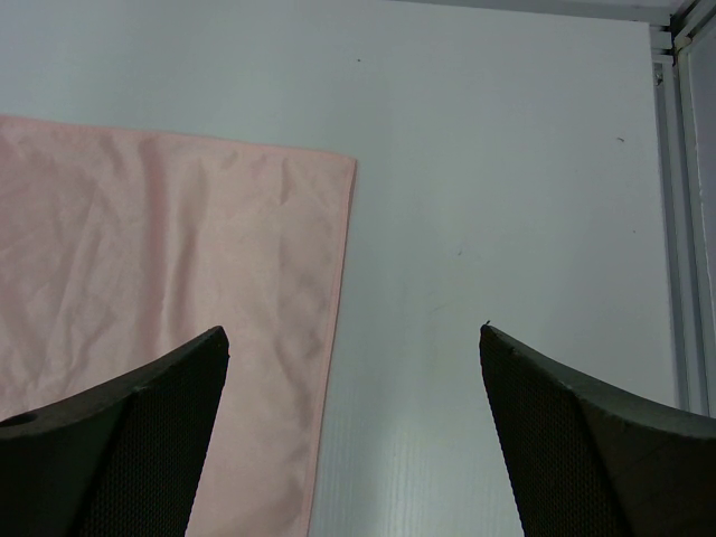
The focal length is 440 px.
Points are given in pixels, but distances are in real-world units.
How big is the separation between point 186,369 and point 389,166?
0.32m

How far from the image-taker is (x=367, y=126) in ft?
1.33

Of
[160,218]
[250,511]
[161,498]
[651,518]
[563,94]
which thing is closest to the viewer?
[651,518]

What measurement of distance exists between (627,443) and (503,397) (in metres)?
0.06

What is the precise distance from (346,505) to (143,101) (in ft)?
1.31

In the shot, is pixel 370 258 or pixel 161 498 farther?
pixel 370 258

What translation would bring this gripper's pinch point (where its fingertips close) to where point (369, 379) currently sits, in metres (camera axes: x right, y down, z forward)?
(0.013, 0.068, 0.204)

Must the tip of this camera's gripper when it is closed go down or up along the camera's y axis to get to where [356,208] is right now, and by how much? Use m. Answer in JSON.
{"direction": "up", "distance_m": 0.074}

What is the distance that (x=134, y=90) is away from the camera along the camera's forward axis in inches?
16.35

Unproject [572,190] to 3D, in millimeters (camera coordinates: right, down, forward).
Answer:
(194, -71, 390)

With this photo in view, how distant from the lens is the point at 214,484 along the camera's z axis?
333 mm

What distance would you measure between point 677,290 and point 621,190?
98 millimetres

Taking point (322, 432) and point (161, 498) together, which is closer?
point (161, 498)

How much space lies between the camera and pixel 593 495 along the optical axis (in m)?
0.08

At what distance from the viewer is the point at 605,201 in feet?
1.27

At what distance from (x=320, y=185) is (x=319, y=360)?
6.01 inches

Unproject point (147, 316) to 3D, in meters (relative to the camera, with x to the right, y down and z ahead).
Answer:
(-0.173, 0.038, 0.360)

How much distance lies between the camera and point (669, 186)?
0.39 metres

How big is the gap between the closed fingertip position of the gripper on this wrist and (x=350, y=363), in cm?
21.4

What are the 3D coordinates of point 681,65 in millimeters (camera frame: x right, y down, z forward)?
(317, -199, 421)

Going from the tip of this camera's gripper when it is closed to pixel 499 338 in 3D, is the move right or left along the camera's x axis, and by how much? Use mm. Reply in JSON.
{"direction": "right", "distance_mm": 44}

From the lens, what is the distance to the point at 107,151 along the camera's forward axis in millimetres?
398

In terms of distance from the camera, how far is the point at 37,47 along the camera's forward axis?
42.9 centimetres

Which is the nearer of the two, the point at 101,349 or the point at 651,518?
the point at 651,518

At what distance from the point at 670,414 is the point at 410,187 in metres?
0.33

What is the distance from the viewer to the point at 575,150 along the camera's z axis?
399 millimetres

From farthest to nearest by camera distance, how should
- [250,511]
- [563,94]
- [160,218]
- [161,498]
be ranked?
1. [563,94]
2. [160,218]
3. [250,511]
4. [161,498]
